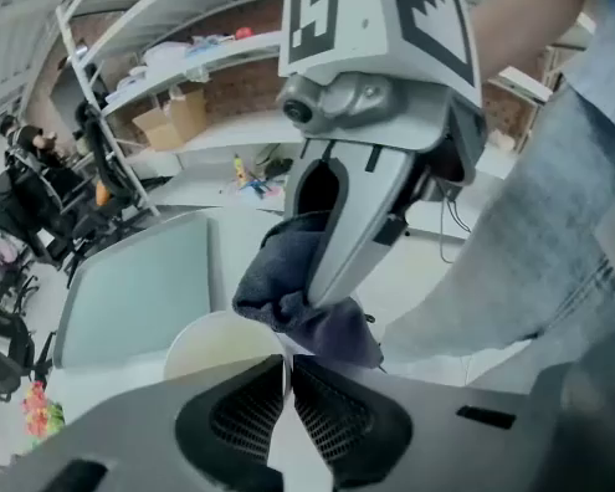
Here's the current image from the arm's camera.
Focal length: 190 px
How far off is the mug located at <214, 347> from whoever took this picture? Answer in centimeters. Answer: 11.5 centimeters
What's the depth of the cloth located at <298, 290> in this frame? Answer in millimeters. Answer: 108 millimeters
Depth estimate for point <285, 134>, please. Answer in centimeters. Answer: 80.8 centimeters
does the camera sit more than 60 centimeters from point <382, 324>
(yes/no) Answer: yes
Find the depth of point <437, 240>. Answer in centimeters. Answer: 119.4 centimeters
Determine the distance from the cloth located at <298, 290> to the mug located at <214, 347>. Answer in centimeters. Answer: 7.9 centimeters
